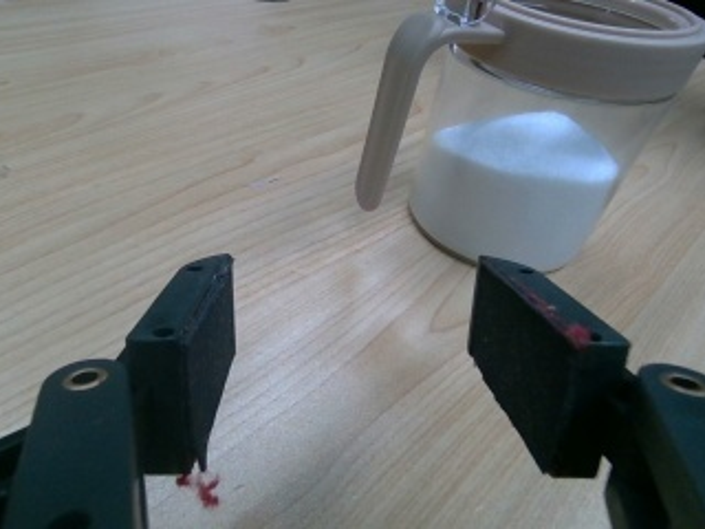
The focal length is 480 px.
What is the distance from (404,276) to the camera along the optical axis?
0.193 meters

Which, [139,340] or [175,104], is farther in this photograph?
[175,104]

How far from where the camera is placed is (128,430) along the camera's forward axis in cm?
5.3

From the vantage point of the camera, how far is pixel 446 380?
0.159 meters

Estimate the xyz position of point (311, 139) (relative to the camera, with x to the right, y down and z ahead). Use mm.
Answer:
(-23, -69, 265)

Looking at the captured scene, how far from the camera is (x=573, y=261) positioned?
217mm

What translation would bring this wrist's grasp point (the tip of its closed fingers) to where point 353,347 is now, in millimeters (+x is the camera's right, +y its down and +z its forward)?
(1, 20, 49)

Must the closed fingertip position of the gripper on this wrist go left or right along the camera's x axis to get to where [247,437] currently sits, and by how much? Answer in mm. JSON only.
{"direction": "left", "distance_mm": 29}

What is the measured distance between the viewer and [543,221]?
0.187m

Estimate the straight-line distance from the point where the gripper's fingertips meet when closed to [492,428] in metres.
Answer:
0.070

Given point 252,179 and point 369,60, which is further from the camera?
point 369,60

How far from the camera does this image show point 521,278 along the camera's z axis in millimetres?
91

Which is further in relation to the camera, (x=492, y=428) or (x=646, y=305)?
(x=646, y=305)

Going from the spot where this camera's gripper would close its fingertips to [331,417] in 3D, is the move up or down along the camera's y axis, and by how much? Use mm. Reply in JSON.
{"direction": "down", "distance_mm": 38}

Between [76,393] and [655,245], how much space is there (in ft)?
0.817

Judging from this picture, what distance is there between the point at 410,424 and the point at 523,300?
7.5 cm

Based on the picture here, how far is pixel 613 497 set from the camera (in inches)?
2.75

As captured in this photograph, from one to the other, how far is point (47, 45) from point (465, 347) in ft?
1.127

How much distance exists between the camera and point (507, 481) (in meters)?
0.137

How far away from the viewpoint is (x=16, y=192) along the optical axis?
19.5 centimetres

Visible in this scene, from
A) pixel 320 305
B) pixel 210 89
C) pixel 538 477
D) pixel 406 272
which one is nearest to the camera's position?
pixel 538 477

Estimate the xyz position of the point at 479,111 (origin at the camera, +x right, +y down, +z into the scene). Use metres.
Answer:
(0.044, -0.053, 0.171)

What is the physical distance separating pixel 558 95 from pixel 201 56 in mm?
268

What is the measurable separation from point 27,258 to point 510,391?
17.2 centimetres

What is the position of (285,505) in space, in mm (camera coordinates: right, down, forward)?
(-18, 62, 122)

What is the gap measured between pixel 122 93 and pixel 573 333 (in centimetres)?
28.8

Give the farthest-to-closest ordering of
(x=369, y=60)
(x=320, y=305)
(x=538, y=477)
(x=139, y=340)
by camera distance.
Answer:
(x=369, y=60) > (x=320, y=305) > (x=538, y=477) > (x=139, y=340)
